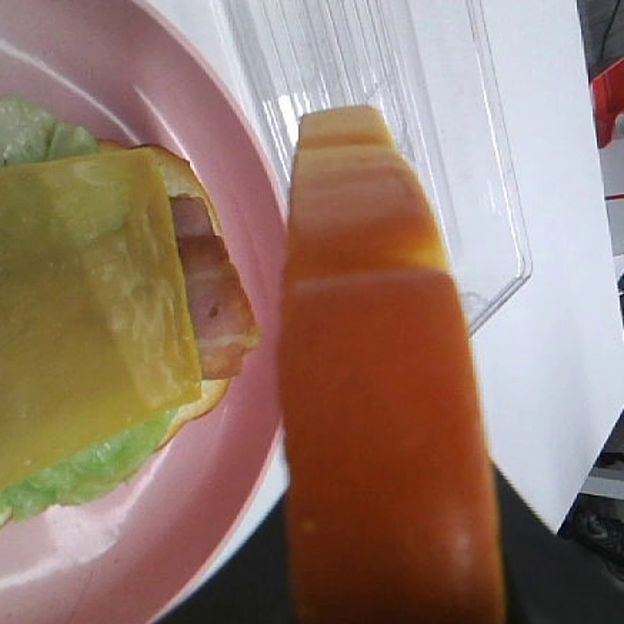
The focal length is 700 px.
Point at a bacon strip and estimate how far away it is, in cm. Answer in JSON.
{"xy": [219, 303], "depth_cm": 24.6}
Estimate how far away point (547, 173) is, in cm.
56.2
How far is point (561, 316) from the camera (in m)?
0.583
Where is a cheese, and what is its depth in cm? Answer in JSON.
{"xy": [67, 336], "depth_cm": 20.0}
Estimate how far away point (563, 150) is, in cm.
58.6
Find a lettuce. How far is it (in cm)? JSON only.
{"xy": [0, 132], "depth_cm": 19.3}
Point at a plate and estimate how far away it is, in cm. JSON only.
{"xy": [67, 581], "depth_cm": 22.4}
